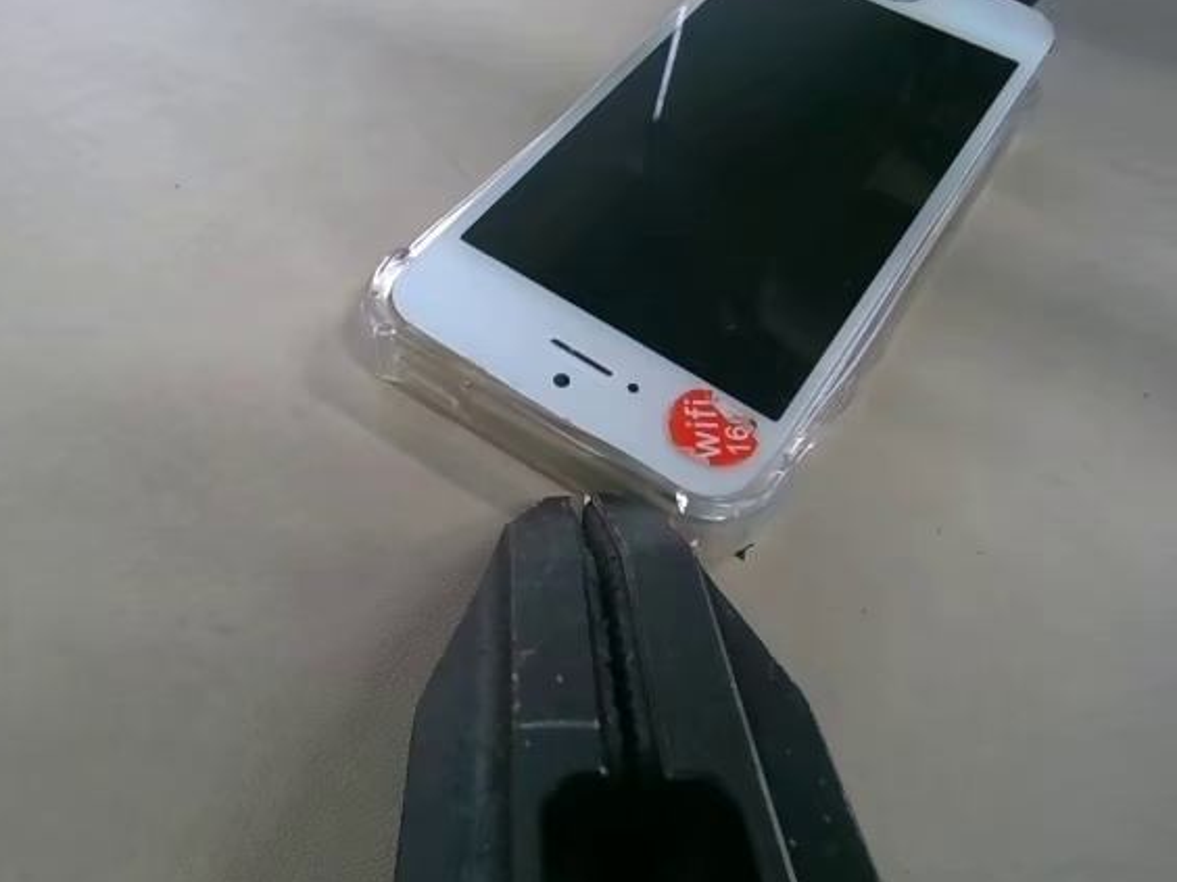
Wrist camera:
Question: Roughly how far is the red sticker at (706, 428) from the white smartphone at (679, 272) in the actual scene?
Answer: Around 2.7 centimeters.

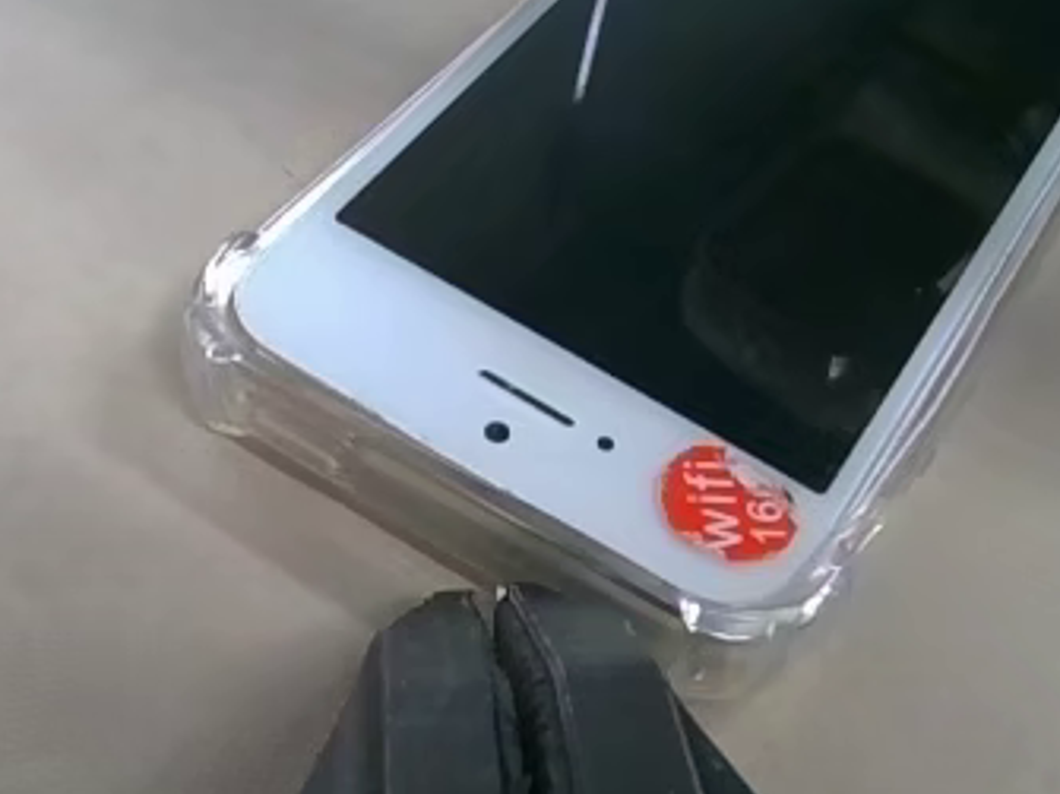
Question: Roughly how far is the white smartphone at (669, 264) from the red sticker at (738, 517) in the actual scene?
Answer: Around 3.0 centimeters.

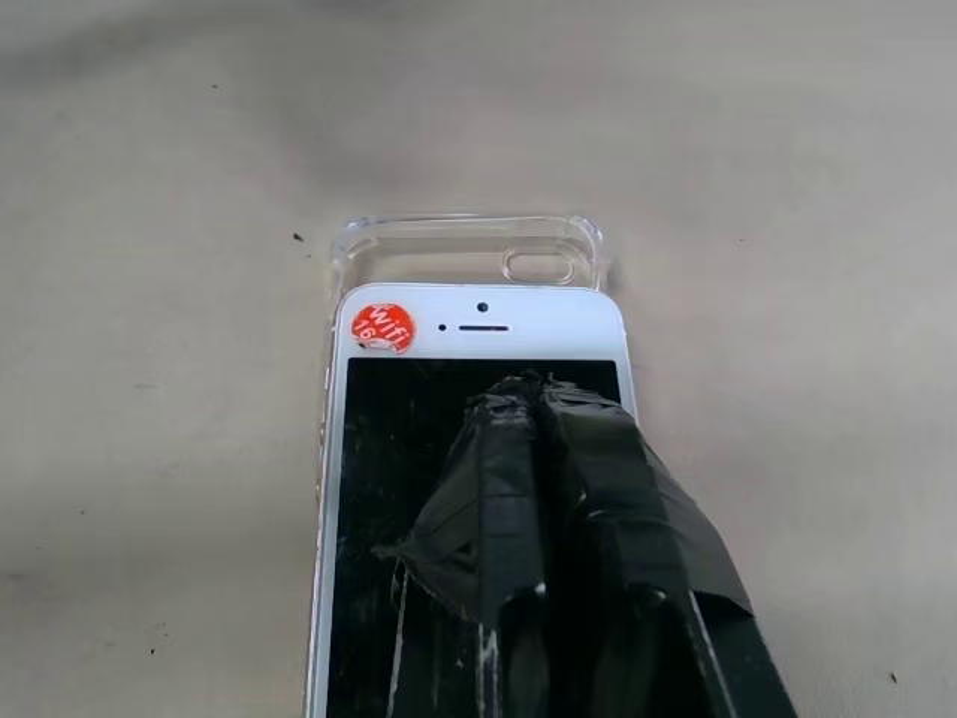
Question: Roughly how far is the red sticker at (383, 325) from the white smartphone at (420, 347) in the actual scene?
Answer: Around 0.8 centimeters.

